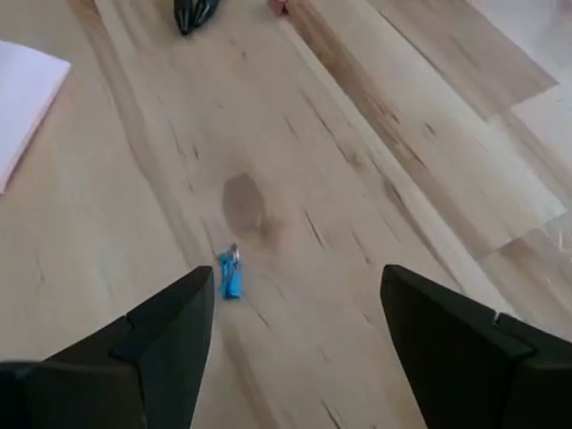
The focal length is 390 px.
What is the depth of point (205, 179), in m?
0.16
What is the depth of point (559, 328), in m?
0.13
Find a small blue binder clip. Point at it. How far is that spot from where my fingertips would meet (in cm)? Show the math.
Where the fingertips would meet: pixel (304, 279), depth ≈ 10.9 cm
Small blue binder clip: pixel (230, 274), depth ≈ 14.2 cm
Forward = object depth - fingertip depth = 14.2 - 10.9 = 3.3 cm
Right of the fingertips ≈ -2.4 cm
Down from the fingertips ≈ 0.4 cm
Straight-line distance = √(forward² + right² + down²) = √(3.3² + (-2.4)² + 0.4²) = 4.1 cm
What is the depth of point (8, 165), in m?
0.17
